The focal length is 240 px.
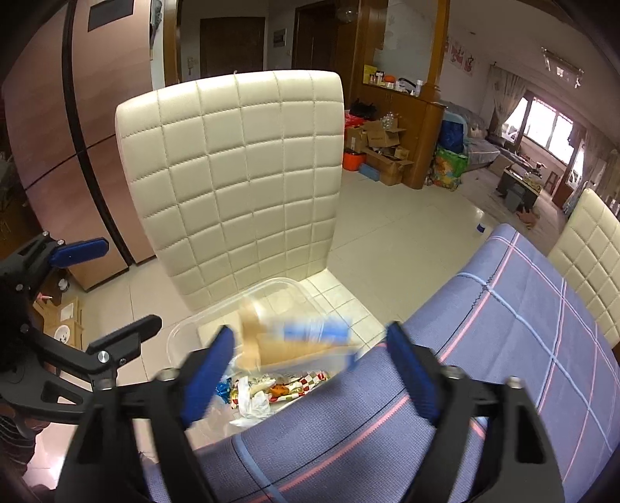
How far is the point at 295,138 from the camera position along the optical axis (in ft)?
1.205

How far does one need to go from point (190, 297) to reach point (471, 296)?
0.489 metres

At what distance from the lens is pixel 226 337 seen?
0.107m

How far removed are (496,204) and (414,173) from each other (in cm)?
130.6

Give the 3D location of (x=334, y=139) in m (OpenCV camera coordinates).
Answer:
(0.045, -0.229, 0.396)

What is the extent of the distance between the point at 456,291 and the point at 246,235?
0.366 meters

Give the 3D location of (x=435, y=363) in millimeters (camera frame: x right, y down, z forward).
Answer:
(49, 39, 77)

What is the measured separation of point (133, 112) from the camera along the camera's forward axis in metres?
0.203

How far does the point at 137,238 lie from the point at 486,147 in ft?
15.649

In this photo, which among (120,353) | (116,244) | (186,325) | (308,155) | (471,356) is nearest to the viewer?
(120,353)

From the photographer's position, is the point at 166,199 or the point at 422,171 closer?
the point at 166,199

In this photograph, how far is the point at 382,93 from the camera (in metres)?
1.749

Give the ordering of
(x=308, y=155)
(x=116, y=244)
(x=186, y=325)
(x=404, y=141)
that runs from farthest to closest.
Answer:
(x=404, y=141) → (x=116, y=244) → (x=308, y=155) → (x=186, y=325)

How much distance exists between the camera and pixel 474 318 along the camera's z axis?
222mm

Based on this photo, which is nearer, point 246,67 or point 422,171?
point 422,171

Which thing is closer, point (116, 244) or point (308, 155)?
point (308, 155)

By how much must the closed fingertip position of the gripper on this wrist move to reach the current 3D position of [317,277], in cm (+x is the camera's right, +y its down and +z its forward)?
(1.9, 0.2, 52.9)

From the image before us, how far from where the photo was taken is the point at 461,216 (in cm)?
181.9

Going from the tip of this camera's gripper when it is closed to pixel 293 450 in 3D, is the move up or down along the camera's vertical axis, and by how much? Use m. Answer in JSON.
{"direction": "down", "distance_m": 0.103}

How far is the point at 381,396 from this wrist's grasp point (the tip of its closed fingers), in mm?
103

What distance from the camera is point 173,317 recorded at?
1.014 m

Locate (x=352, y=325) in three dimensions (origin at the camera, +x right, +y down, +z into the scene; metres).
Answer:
(0.104, 0.152, 0.562)

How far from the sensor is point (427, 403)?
2.55 inches

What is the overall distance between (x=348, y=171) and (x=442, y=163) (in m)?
0.994

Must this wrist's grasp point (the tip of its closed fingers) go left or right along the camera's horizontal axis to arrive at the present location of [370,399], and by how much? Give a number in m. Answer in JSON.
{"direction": "right", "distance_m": 0.049}

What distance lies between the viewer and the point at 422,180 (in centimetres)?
201.2

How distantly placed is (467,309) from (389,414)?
15.7 cm
